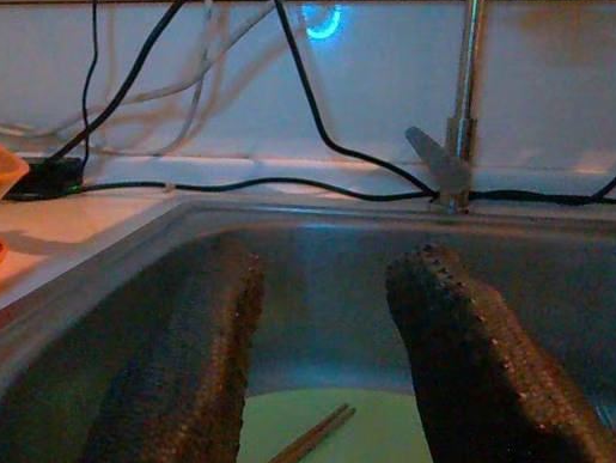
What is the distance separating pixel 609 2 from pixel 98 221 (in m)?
0.508

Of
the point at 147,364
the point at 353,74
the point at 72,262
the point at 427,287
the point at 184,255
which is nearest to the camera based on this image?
the point at 147,364

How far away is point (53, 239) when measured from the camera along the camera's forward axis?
1.223ft

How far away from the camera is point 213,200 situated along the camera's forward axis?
1.599 ft

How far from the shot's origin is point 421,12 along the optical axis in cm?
46.5

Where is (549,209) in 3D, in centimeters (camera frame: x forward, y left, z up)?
(47.9, -24.1, 2.2)

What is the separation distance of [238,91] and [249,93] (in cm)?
1.2

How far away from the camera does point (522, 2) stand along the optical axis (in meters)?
0.451

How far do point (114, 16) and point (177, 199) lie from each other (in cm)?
20.4

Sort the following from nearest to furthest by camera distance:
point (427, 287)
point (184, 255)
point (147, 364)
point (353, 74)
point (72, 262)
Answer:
point (147, 364)
point (427, 287)
point (72, 262)
point (184, 255)
point (353, 74)

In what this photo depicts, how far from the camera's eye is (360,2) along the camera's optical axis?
0.469 metres

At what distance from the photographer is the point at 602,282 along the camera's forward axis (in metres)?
0.417

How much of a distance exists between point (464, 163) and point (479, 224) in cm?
6.1

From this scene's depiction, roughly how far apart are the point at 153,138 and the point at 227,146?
87mm

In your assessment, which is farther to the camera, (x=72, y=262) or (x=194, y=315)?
(x=72, y=262)

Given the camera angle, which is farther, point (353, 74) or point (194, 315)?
point (353, 74)

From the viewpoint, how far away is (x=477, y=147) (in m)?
0.507

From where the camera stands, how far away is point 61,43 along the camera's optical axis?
508 mm

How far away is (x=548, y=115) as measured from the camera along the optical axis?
1.593 ft

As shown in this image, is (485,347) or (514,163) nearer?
(485,347)

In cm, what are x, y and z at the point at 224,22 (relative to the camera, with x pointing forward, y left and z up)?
(48.4, 8.6, 21.5)

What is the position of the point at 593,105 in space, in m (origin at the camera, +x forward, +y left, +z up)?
(0.477, -0.285, 0.125)

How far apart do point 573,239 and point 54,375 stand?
1.349ft
